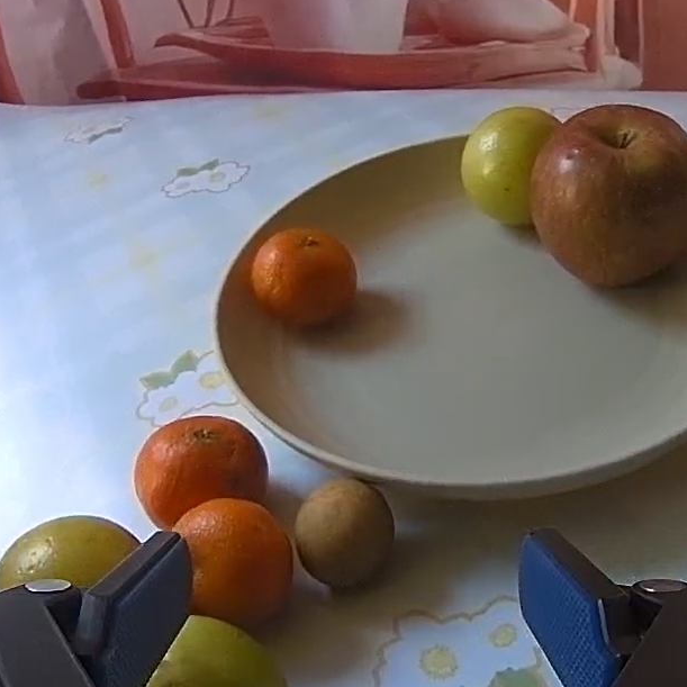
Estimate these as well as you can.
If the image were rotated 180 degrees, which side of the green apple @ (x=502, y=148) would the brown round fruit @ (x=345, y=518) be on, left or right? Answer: Right
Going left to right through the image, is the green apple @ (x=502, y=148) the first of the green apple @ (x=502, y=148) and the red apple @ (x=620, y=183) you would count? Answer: Yes
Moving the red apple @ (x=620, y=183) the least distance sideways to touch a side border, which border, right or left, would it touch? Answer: Right
